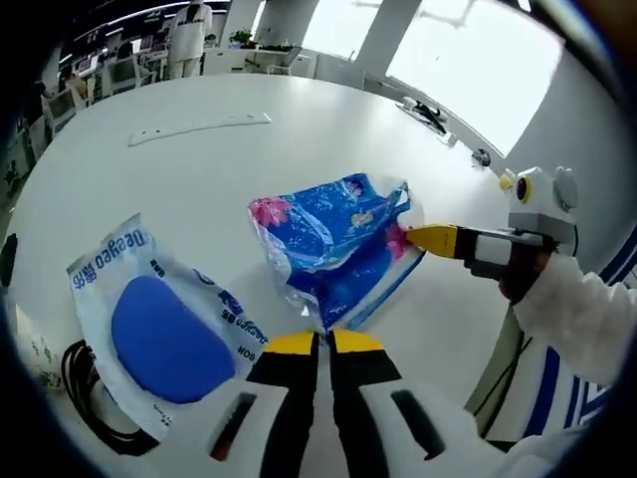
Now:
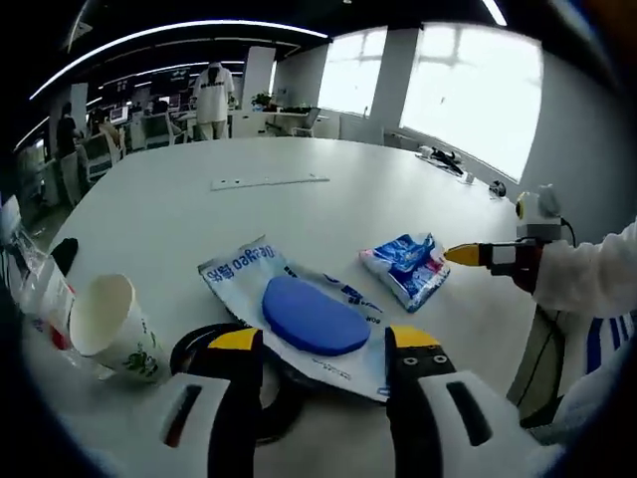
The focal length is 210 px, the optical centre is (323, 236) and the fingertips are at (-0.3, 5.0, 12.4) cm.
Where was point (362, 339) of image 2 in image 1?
[218, 385]
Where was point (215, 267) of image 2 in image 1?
[80, 268]
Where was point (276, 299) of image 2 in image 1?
[124, 314]
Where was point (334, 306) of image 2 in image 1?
[194, 327]
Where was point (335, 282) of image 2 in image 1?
[210, 284]
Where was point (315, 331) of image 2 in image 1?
[159, 366]
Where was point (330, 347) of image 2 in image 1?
[173, 393]
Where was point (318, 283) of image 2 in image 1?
[190, 285]
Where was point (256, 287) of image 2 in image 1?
[114, 293]
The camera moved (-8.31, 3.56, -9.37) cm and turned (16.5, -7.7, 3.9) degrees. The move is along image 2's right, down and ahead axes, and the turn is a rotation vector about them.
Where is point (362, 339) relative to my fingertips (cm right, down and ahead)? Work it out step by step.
In image 1: (218, 385)
Lens distortion: too large to triangulate
Depth ≈ 16.7 cm
Right of the camera ≈ 3.4 cm
Down from the camera ≈ 9.0 cm
From the fingertips = (right, down, depth) − fingertips = (3.4, 9.0, 16.7) − (-0.3, 5.0, 12.4) = (3.7, 4.0, 4.3) cm
If I closed now, would that point be between the fingertips? no
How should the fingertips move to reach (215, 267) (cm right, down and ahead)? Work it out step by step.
In image 1: (80, 268)
Lens distortion: too large to triangulate
Depth ≈ 18.9 cm
Right of the camera ≈ -10.9 cm
Down from the camera ≈ 3.1 cm
From the fingertips = (right, down, depth) − fingertips = (-10.9, 3.1, 18.9) − (-0.3, 5.0, 12.4) = (-10.6, -1.9, 6.5) cm
If I closed now, would that point be between the fingertips? no
